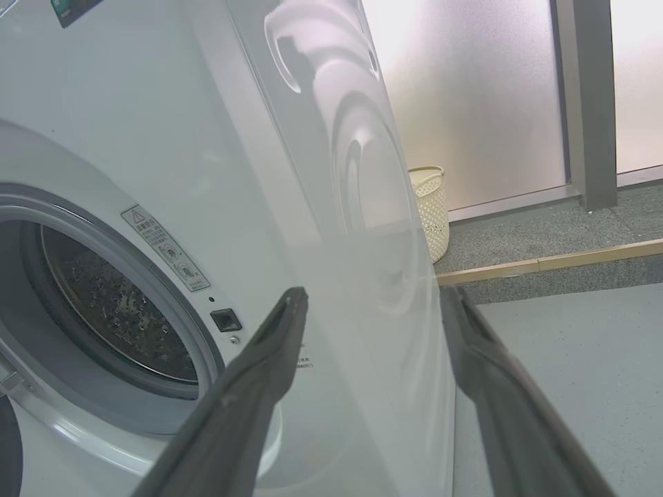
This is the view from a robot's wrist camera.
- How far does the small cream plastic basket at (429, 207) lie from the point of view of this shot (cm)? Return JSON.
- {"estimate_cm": 88.8}
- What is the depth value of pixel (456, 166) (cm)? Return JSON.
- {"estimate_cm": 110.2}
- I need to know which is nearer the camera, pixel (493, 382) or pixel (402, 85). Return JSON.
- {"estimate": "pixel (493, 382)"}
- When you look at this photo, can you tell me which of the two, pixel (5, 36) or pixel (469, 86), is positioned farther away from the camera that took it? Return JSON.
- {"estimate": "pixel (469, 86)"}
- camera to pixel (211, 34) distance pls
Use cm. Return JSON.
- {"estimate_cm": 19.9}
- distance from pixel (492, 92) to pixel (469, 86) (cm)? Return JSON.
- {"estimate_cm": 7.1}
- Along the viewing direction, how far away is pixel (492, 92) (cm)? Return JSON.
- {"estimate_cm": 96.7}
